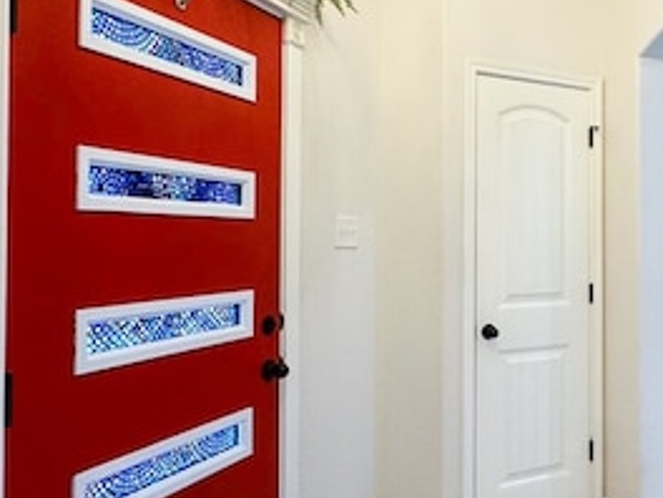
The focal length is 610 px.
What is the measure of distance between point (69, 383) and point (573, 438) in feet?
7.55

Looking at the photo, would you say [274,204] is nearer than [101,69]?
No

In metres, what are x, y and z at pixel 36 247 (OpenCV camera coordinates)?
(-0.58, 0.01, 1.51)

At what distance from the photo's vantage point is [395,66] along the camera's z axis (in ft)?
9.52

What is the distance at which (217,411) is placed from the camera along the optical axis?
1.95 m

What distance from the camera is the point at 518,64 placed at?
287 cm

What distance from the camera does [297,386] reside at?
2.29 meters

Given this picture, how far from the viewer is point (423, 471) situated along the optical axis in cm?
271

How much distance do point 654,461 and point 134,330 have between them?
241 centimetres

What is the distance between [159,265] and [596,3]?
2.52 m

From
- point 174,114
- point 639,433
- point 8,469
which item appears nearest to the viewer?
point 8,469

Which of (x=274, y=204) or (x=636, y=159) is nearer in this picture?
(x=274, y=204)

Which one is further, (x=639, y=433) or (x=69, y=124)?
(x=639, y=433)

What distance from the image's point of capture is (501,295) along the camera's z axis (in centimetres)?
281

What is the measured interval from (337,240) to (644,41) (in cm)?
177

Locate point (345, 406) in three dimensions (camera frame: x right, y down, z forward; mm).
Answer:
(96, 673, 2590)

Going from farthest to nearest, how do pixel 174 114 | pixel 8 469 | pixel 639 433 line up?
1. pixel 639 433
2. pixel 174 114
3. pixel 8 469

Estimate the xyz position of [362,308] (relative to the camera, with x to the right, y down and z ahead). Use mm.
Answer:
(183, 274, 2753)

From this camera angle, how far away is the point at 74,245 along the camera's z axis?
5.21ft

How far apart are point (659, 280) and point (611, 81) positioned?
1.06m

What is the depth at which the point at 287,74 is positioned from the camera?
2.30 metres

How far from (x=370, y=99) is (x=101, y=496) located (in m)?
1.92

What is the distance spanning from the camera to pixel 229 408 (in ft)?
6.57
